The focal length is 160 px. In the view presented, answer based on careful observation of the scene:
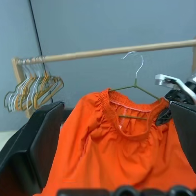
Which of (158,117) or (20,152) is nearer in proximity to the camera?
(20,152)

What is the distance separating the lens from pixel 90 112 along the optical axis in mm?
386

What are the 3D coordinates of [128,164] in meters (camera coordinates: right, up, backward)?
(0.071, -0.155, -0.368)

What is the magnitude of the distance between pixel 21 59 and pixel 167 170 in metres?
0.693

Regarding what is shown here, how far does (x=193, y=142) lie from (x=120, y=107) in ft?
1.074

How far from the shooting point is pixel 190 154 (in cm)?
8.4

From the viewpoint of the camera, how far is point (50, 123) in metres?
0.079

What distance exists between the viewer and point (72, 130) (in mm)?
355

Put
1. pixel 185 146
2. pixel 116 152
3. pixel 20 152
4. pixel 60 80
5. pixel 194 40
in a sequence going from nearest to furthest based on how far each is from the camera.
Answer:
pixel 20 152, pixel 185 146, pixel 116 152, pixel 194 40, pixel 60 80

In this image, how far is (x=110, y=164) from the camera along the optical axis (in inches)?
14.23

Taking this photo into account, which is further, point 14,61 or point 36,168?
point 14,61

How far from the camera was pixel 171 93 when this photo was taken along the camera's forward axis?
403 mm

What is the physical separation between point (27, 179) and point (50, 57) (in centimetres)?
67.7

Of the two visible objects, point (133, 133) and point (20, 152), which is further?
point (133, 133)

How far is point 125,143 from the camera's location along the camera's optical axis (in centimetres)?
38.8

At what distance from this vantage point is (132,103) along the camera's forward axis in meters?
0.405

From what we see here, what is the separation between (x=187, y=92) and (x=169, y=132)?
0.107 metres

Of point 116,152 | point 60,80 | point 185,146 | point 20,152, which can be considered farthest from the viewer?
point 60,80

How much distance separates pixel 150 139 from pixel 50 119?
354 millimetres

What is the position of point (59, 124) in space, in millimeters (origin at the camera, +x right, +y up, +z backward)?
(-22, -16, -94)

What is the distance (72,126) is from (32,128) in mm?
296

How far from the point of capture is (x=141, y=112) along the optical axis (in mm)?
406

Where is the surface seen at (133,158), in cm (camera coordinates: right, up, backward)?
(8.3, -14.2, -37.1)
